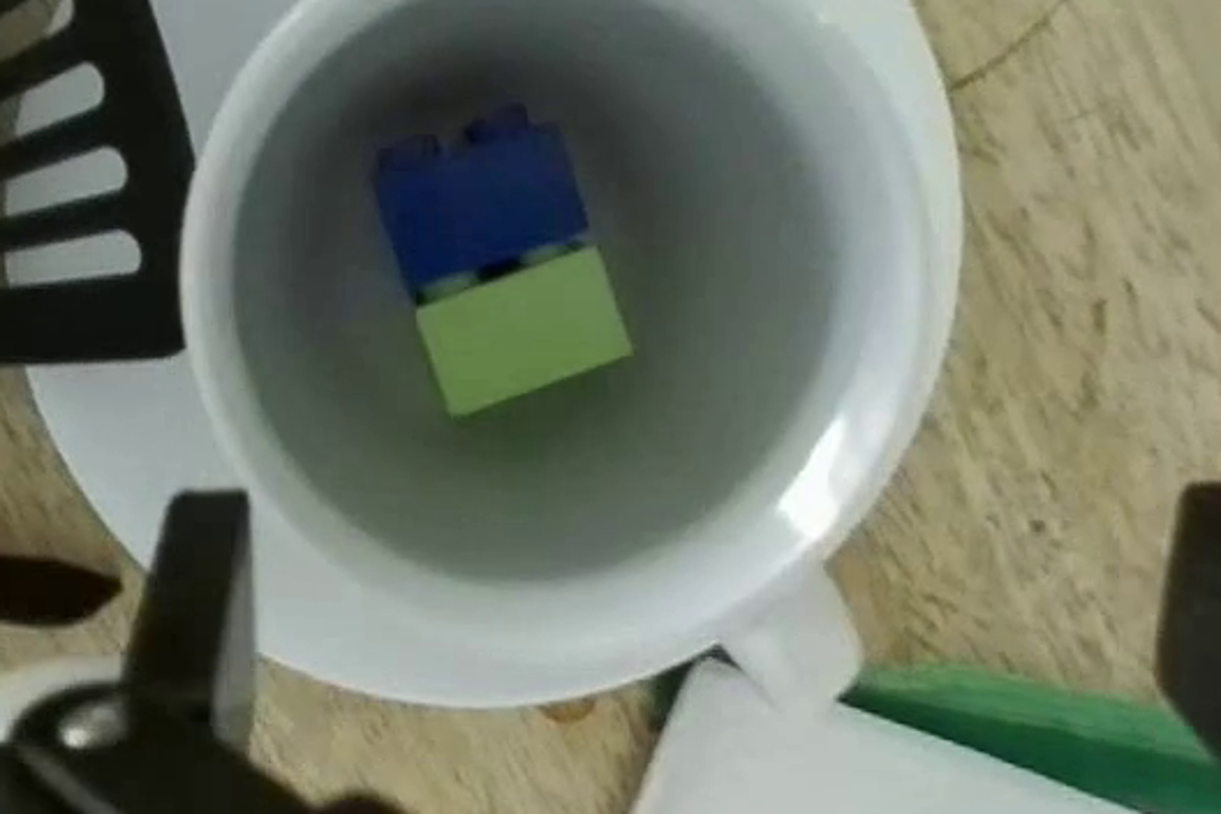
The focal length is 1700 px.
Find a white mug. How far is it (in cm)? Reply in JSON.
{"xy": [600, 526], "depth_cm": 24.2}
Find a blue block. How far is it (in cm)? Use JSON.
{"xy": [477, 202], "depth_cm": 28.4}
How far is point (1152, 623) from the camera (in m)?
0.331
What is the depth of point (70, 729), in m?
0.114
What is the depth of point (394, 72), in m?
0.265
